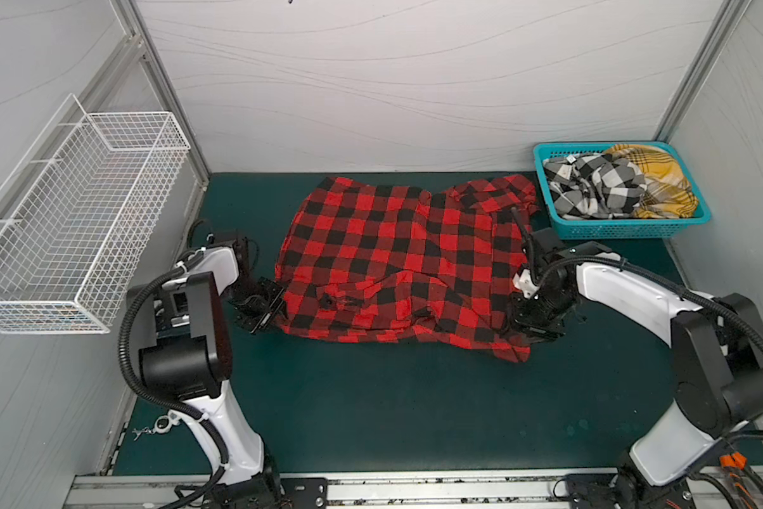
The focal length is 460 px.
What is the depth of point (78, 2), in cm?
80.6
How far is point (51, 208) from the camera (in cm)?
69.7
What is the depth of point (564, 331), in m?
0.823
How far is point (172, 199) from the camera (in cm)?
75.9
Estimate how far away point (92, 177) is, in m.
0.783
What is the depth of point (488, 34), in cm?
97.2
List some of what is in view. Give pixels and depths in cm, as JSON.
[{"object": "black white plaid shirt", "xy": [581, 186], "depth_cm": 112.6}, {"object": "teal plastic basket", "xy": [544, 152], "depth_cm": 117.9}, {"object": "white wire basket", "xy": [60, 241], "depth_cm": 70.1}]
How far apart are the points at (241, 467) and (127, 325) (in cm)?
27.5
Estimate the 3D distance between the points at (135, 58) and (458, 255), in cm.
78.8
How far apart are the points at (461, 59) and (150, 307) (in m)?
0.781
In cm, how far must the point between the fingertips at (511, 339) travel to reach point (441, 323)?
13.9
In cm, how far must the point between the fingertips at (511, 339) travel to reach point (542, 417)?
14.6
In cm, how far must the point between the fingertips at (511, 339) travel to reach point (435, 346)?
15.1
